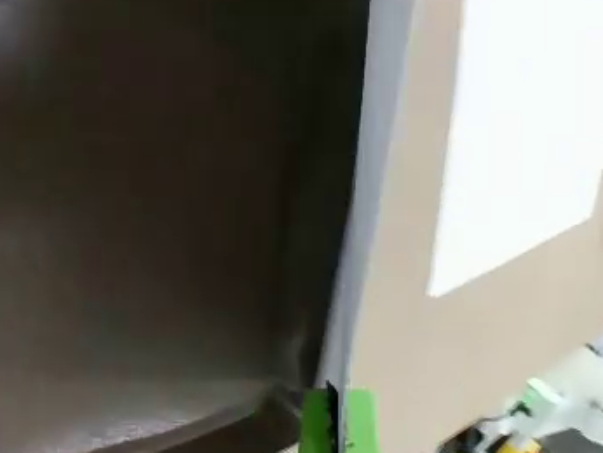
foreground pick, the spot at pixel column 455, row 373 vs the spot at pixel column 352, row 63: The spot at pixel column 352, row 63
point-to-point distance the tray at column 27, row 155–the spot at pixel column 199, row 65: 7.7 centimetres
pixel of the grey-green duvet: Not in the image
